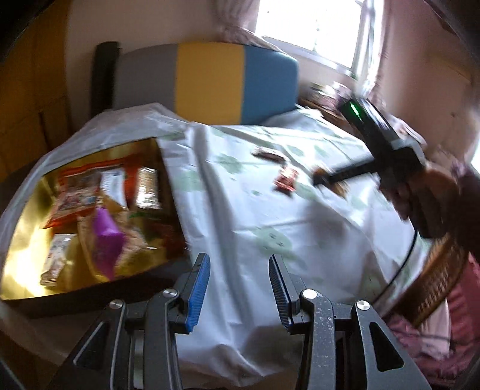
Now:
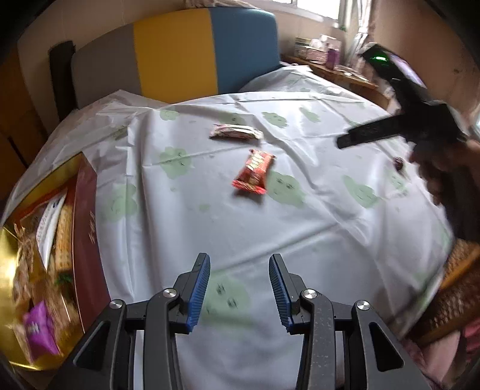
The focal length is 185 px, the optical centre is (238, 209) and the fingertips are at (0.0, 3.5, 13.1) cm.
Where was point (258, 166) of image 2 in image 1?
[289, 175]
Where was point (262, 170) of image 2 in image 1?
[292, 177]
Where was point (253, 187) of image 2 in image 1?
[287, 186]
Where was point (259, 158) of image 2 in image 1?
[289, 170]
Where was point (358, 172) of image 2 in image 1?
[353, 189]
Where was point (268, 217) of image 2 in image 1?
[297, 204]
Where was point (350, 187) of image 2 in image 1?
[347, 197]
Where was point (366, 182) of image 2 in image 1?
[359, 196]
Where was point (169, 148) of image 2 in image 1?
[223, 154]
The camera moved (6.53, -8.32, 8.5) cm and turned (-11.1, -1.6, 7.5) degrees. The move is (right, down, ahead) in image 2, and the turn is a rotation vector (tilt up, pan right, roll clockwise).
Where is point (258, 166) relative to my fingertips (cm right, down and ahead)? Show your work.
Match in image 1: (289, 175)
Lens distortion: small
Corrected for the turn = (289, 175) rotated by (11.1, 1.6, -7.5) degrees = (290, 128)
Parallax in y = 128 - 166 = -38 px
Pixels from centre = 128 - 209 = -81 px
Depth = (focal length * move down - pixels from centre * move ahead) / parallax = (185 * (-8.32) - (-81) * 8.5) / (-38) = (-1539.2 - (-688.5)) / (-38) = -850.7 / (-38) = 22.4 cm
Right of the camera = (x - centre x) * depth / focal length = (258 - 238) * 22.4 / 185 = 2.4 cm
Down from the camera = (y - centre y) * depth / focal length = (166 - 209) * 22.4 / 185 = -5.2 cm
Offset = (right, down, depth) - fingertips = (2.4, -5.2, 22.4) - (0.0, 3.5, 13.1) = (2.4, -8.7, 9.3) cm
If I closed now, would that point be between the fingertips? no
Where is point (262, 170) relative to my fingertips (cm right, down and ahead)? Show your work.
Match in image 1: (292, 177)
Lens distortion: small
Corrected for the turn = (292, 177) rotated by (11.1, 1.6, -7.5) degrees = (294, 130)
Parallax in y = 130 - 170 = -40 px
Pixels from centre = 130 - 209 = -79 px
Depth = (focal length * move down - pixels from centre * move ahead) / parallax = (185 * (-8.32) - (-79) * 8.5) / (-40) = (-1539.2 - (-671.5)) / (-40) = -867.7 / (-40) = 21.7 cm
Right of the camera: about 2.9 cm
Down from the camera: about -4.7 cm
Offset = (right, down, depth) - fingertips = (2.9, -4.7, 21.7) - (0.0, 3.5, 13.1) = (2.9, -8.2, 8.6) cm
If I closed now, would that point be between the fingertips? no
